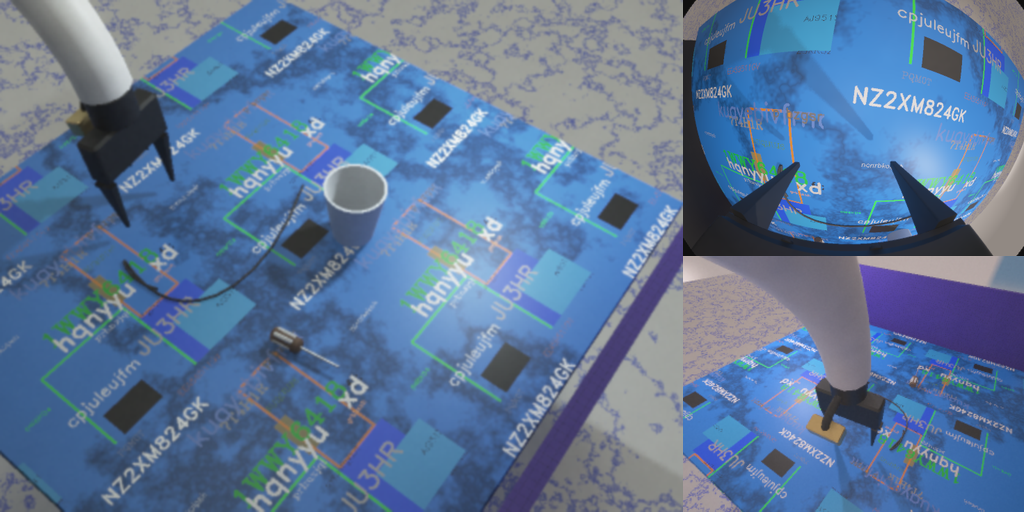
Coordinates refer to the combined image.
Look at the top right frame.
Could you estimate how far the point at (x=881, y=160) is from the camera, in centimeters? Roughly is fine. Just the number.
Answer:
15
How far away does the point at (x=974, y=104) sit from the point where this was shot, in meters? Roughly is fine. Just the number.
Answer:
0.12
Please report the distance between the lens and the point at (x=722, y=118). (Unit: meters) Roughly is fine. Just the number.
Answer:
0.12
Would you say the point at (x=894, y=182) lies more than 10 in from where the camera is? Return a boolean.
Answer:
false
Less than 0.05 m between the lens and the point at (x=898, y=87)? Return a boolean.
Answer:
false
